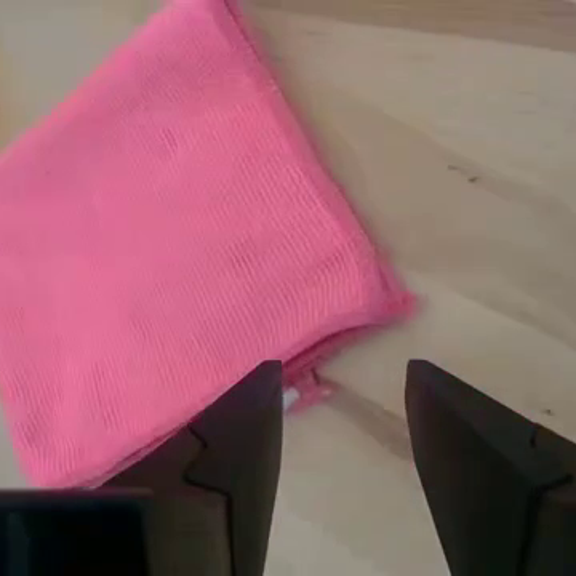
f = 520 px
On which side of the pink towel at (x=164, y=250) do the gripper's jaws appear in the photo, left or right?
right
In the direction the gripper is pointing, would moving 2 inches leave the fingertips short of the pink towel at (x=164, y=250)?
yes
